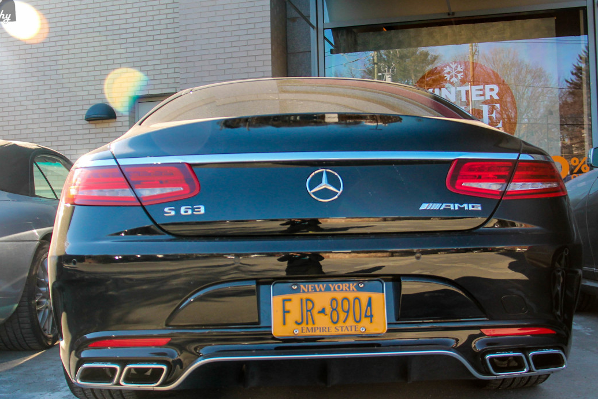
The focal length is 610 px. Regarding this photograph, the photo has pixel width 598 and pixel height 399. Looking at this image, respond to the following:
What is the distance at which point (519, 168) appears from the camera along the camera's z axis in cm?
203

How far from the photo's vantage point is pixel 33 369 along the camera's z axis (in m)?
3.28

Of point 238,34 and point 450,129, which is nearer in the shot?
point 450,129

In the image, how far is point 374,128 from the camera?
2.04m

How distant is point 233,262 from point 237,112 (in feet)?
2.21

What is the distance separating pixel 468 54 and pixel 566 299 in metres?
6.86

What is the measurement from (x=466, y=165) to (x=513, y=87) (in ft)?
22.0

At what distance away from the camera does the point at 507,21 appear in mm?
8202

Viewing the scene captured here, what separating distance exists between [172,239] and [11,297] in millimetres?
1906

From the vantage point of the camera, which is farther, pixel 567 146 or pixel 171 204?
pixel 567 146

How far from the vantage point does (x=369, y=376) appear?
1.88 meters

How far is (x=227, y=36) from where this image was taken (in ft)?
27.5

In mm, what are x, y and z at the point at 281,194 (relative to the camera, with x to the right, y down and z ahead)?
(-56, -17, 1919)

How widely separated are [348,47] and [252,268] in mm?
7318

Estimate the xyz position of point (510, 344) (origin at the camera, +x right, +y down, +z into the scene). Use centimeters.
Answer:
(66, 45, 189)

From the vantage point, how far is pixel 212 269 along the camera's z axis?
186 centimetres

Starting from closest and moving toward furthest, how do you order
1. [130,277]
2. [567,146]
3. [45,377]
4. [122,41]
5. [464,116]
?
[130,277], [464,116], [45,377], [567,146], [122,41]

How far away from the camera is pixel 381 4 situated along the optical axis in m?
8.44

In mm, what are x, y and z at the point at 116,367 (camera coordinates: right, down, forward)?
(-566, 520, 1898)

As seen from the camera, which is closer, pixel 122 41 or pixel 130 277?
pixel 130 277

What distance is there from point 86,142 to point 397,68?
15.9 feet

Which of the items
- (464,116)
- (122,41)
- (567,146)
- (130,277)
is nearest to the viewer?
(130,277)

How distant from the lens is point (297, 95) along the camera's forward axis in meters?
2.54
